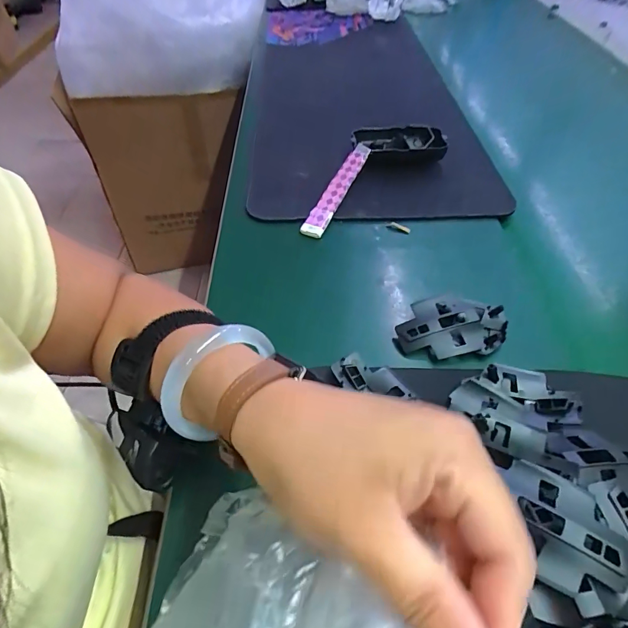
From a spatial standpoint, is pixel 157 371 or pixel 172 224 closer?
pixel 157 371

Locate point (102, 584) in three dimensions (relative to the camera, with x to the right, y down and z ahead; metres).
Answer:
(-0.144, 0.184, 0.282)

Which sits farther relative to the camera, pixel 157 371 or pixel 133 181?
pixel 133 181

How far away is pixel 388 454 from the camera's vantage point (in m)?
0.133

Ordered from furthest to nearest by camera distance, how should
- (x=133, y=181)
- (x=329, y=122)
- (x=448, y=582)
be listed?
1. (x=133, y=181)
2. (x=329, y=122)
3. (x=448, y=582)

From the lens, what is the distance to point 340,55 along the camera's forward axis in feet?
2.405

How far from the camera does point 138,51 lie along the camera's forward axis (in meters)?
0.797

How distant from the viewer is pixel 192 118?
3.053 ft

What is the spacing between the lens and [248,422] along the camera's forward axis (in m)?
0.159

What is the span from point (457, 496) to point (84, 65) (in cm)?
108.2

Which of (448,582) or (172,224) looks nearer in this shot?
(448,582)

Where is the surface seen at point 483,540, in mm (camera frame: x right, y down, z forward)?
(52, 70, 128)

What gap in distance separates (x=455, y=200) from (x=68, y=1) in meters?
0.851

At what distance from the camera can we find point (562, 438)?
0.880 ft

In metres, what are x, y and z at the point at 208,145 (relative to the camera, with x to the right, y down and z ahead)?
(-0.256, -0.407, 0.997)

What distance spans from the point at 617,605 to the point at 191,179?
3.761ft

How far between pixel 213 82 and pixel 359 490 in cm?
86.3

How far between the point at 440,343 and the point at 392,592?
0.738ft

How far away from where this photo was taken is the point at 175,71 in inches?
31.63

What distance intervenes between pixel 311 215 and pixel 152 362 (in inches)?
9.46

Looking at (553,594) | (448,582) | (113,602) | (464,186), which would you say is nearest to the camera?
(448,582)

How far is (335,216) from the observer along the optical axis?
427mm

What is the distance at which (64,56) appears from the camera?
900 millimetres
